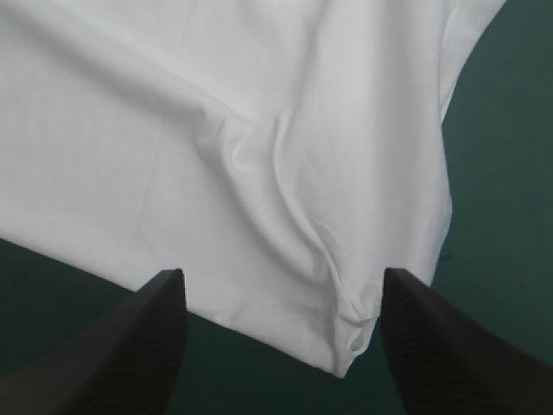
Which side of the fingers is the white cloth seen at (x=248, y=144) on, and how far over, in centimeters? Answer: 1.8 centimeters to the left
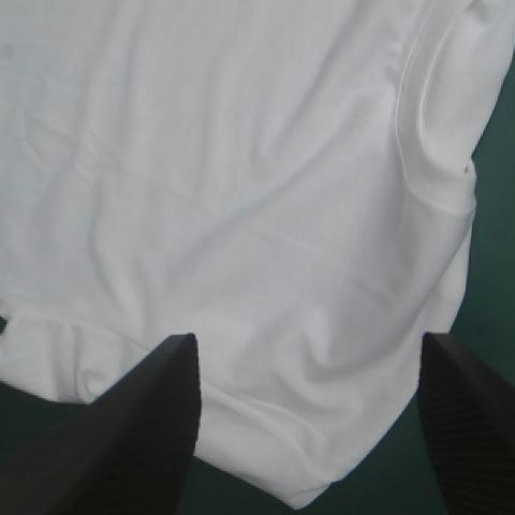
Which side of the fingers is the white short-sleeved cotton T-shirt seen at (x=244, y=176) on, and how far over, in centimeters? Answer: 3.6 centimeters to the left
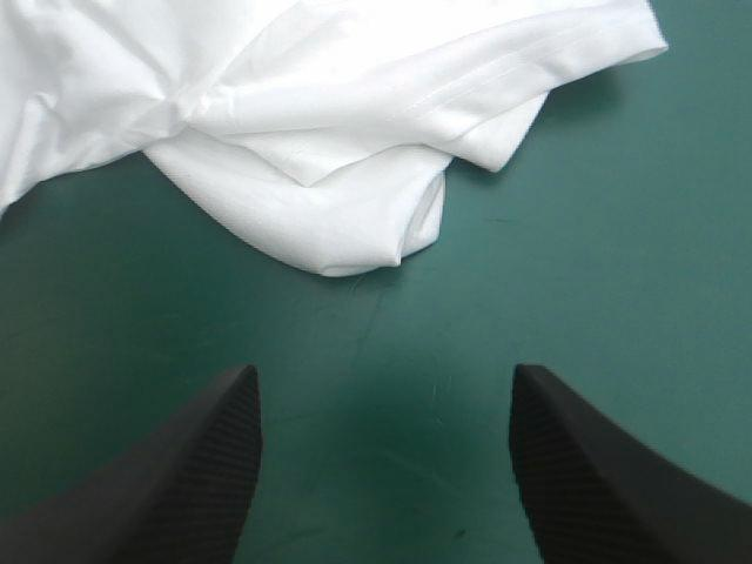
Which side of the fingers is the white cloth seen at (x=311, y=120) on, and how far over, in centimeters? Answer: 2.9 centimeters to the left
